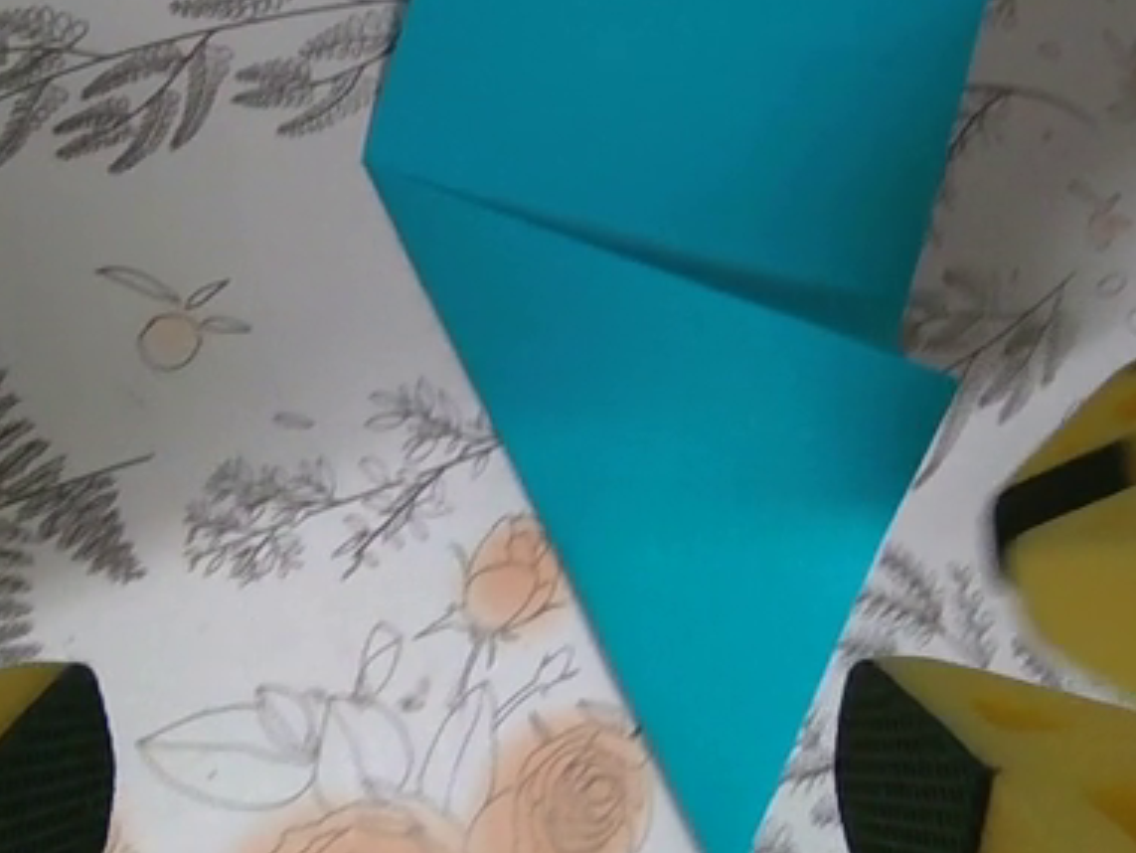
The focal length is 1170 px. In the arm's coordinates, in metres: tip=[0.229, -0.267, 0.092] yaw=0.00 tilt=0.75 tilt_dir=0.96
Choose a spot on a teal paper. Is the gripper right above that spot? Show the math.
Teal paper: at (660, 144)
Going straight down, the gripper lands at: (212, 606)
Gap right in the image ≈ 0.074 m
Gap up in the image ≈ 0.073 m
Image right, in the arm's axes = (cos(yaw), sin(yaw)) = (cos(0.00), sin(0.00)) = (1.000, 0.000)
Image up, in the arm's axes = (-sin(yaw), cos(yaw)) = (0.000, 1.000)
Move = gap right × image right + gap up × image up = 0.074 × (1.000, 0.000) + 0.073 × (0.000, 1.000) = (0.074, 0.073) m
Goal = tip + move = (0.229, -0.267) + (0.074, 0.073) = (0.303, -0.194) m
Distance to move = √(0.074² + 0.073²) = 0.104 m
Lined up (within 0.02 m)? 0.104 ≥ 0.02, so no
